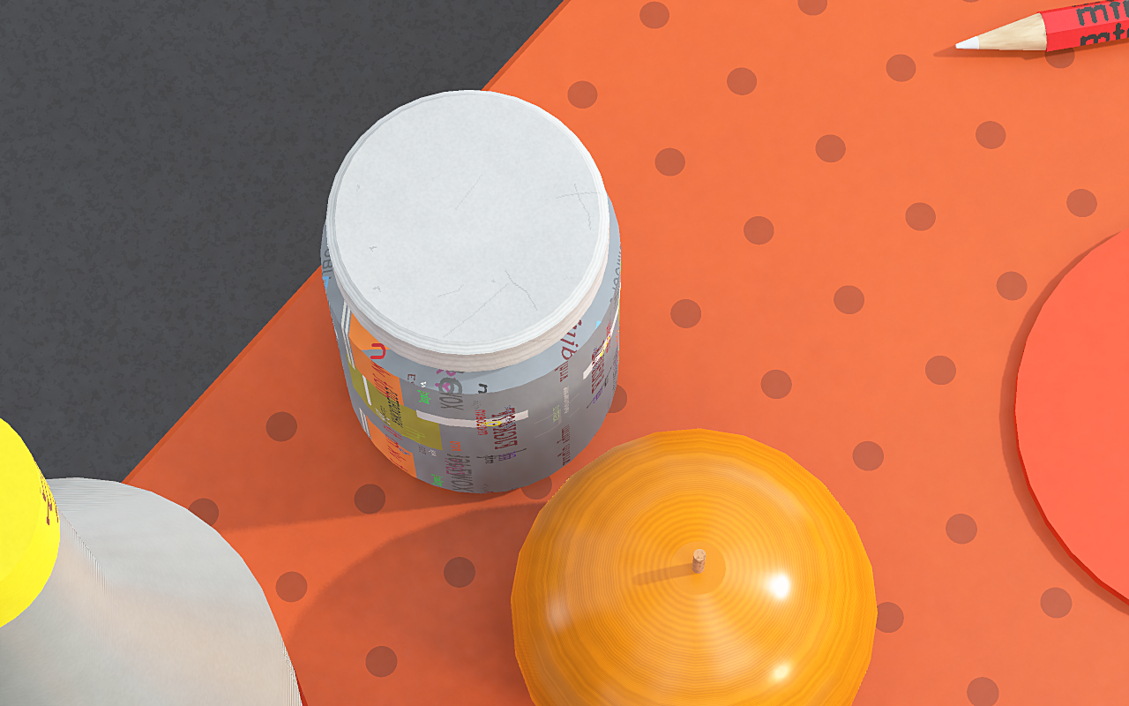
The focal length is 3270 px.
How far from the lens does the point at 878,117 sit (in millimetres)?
786

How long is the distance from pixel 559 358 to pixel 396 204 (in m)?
0.047

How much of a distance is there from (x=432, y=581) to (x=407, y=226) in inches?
4.36

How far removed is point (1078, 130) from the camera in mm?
784

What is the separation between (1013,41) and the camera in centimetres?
78.4

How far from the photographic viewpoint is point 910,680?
2.432 ft

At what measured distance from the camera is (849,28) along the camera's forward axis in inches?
31.23

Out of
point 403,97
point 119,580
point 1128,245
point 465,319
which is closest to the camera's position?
point 119,580

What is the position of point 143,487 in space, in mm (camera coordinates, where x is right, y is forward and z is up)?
(-98, 757, -31)

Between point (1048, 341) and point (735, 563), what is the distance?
4.95 inches

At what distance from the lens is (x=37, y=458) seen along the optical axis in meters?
1.648

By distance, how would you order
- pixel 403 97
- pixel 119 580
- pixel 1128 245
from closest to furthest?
pixel 119 580 → pixel 1128 245 → pixel 403 97

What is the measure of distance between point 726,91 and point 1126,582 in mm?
152

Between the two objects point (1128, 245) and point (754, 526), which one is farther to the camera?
point (1128, 245)

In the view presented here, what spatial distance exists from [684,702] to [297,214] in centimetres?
103.9

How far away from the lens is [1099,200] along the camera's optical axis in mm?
778

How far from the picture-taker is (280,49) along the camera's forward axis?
1719 mm

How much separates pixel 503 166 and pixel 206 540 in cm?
14.9

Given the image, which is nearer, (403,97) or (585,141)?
(585,141)

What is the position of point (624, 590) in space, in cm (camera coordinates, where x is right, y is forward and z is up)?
(1.2, 67.5, -4.9)

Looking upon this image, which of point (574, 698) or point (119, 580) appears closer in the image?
point (119, 580)

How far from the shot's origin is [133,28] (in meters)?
1.724

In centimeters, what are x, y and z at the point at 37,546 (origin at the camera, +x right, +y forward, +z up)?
(-7.2, 44.5, -2.6)
